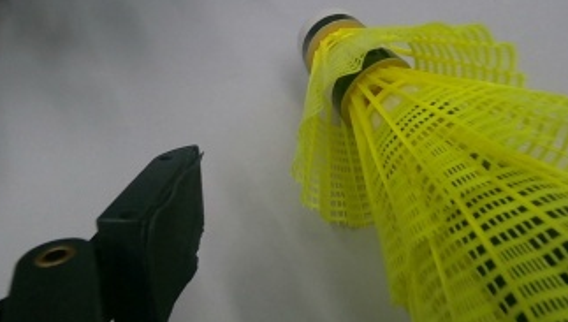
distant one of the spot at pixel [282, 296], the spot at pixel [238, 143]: the spot at pixel [238, 143]
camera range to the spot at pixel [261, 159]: 13.9 cm
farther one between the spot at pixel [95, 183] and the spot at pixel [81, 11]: the spot at pixel [81, 11]
